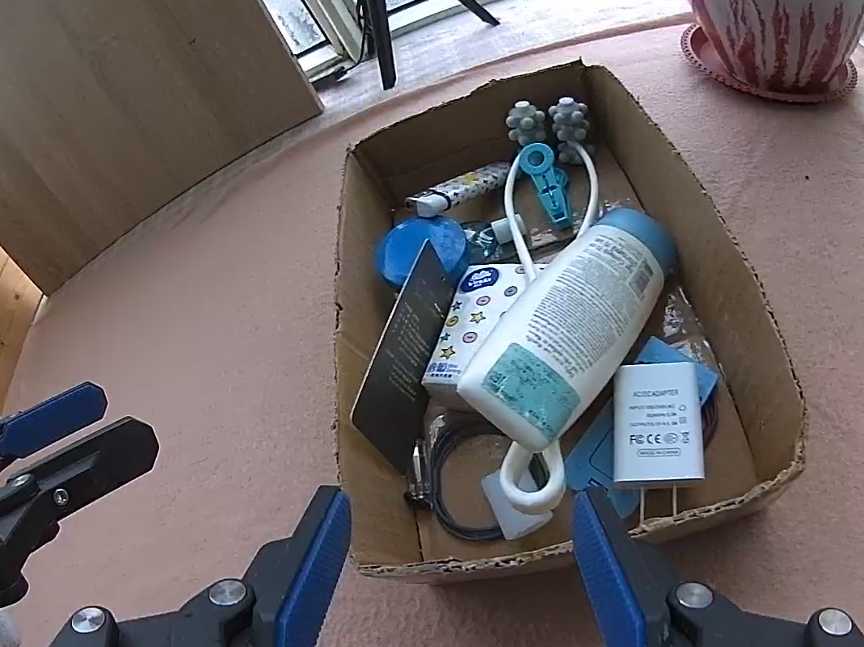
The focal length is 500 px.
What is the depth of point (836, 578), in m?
0.152
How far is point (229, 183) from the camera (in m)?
0.466
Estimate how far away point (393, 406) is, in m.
0.217
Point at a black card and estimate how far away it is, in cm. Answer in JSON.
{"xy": [391, 400], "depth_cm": 21.7}
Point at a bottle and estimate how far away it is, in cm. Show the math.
Location: (571, 327)
Endpoints: (500, 320), (612, 375)
Apparent span = √((612 - 500)² + (375 - 320)²) = 125 px
Physical span ≈ 4.6 cm
Distance = focal length × physical span / apparent span = 500 × 4.6 / 125 = 18.4 cm
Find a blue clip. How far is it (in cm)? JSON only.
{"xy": [548, 178], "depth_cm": 26.6}
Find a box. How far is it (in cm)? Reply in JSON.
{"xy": [755, 451], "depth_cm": 18.1}
